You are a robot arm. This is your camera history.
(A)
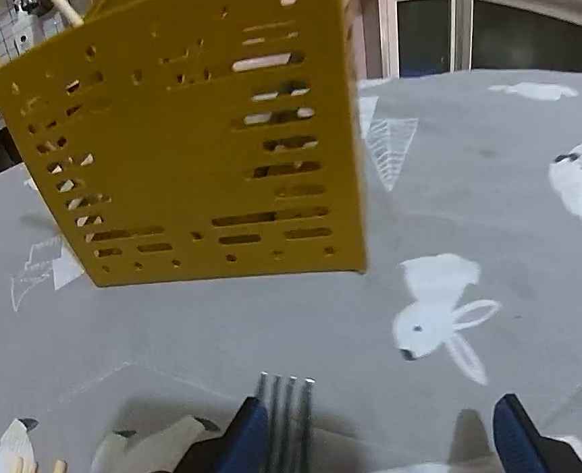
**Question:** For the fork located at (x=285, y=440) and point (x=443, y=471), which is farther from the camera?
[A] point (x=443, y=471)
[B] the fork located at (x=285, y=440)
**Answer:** B

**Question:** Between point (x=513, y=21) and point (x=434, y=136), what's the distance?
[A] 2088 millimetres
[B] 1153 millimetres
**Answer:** B

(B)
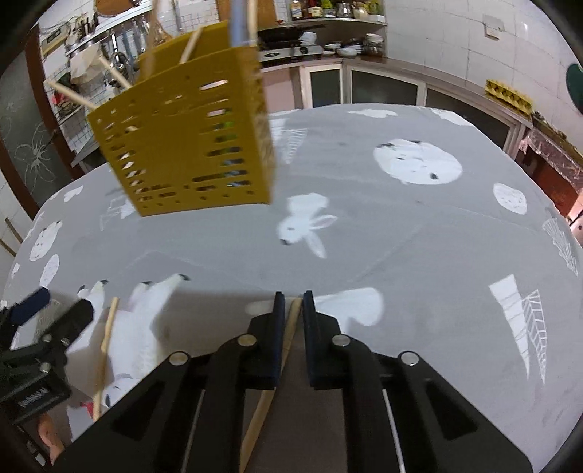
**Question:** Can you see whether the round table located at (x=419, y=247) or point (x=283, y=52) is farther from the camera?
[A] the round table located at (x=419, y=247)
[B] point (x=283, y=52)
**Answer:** B

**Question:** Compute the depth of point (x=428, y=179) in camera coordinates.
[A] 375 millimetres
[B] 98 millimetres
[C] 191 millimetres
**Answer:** C

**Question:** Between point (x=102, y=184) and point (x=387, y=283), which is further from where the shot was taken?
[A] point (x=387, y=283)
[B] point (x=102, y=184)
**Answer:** B

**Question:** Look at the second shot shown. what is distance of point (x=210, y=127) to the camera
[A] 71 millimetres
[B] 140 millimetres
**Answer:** B

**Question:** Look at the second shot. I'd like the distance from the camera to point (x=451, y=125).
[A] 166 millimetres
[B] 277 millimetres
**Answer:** B

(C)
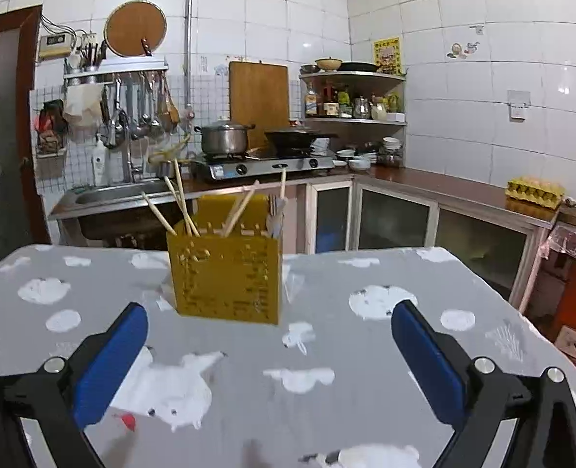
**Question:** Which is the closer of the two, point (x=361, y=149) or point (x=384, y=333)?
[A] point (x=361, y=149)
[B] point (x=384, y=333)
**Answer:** B

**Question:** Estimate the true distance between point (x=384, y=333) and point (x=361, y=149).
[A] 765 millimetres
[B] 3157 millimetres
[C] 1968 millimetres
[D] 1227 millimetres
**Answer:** C

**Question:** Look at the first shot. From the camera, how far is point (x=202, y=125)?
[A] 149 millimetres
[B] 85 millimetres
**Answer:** A

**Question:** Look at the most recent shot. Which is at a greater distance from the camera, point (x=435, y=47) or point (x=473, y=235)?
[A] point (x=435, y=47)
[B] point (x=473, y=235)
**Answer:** A

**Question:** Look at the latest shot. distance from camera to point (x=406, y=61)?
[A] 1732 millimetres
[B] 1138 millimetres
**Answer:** A

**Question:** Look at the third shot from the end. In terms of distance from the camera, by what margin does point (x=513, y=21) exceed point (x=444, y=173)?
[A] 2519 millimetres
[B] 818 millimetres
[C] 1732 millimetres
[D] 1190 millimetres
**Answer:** B

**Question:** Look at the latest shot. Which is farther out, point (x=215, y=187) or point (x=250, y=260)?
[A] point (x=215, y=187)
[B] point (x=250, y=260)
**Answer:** A

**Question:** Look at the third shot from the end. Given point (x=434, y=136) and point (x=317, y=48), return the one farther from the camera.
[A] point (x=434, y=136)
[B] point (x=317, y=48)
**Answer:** A

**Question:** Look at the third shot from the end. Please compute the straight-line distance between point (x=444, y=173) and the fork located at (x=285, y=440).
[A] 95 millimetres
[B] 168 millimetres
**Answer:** B

